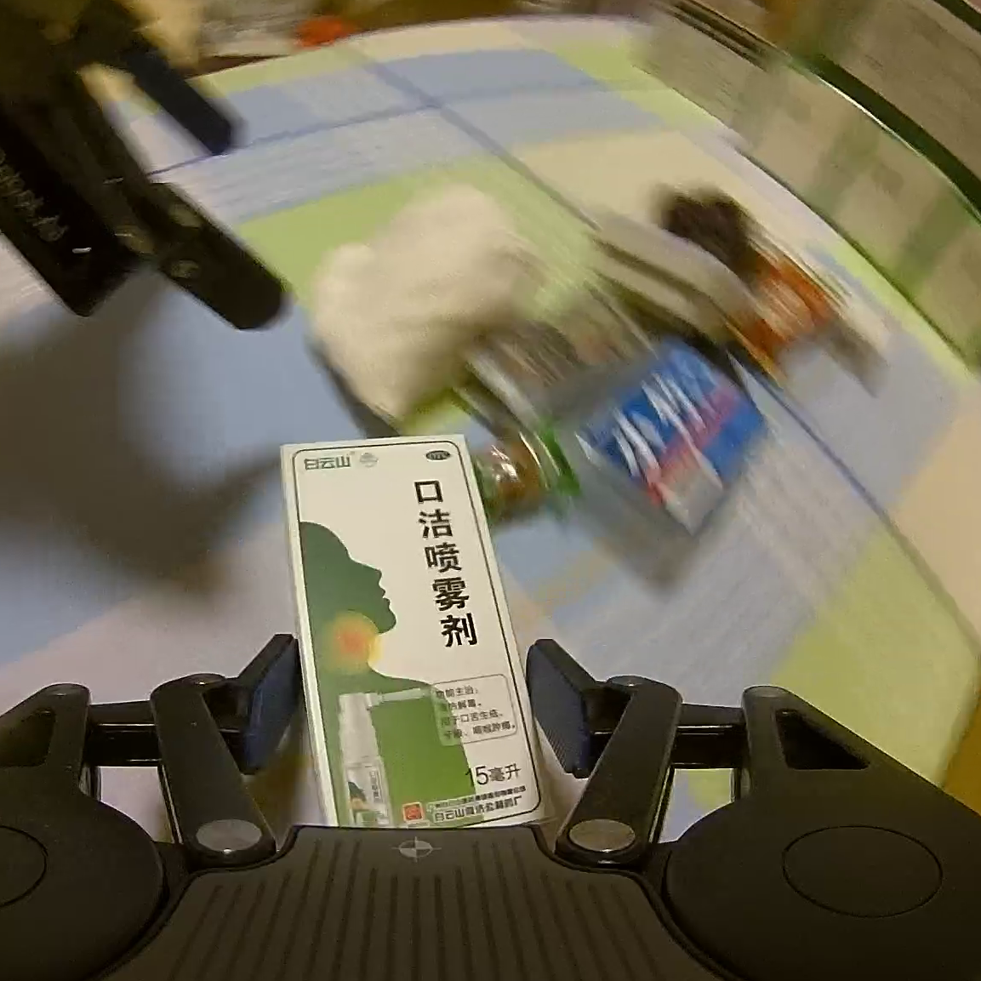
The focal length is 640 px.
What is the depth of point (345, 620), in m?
0.136
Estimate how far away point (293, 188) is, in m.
0.286
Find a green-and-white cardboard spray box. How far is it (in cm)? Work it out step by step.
Pixel: (407, 632)
Endpoints: (300, 647), (510, 622)
Size in pixels = √((510 − 300)² + (647 − 622)²) = 211 px
True size ≈ 4.6 cm
Depth = focal length × true size ÷ size in pixels = 640 × 4.6 ÷ 211 = 14.0 cm
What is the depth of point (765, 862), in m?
0.048
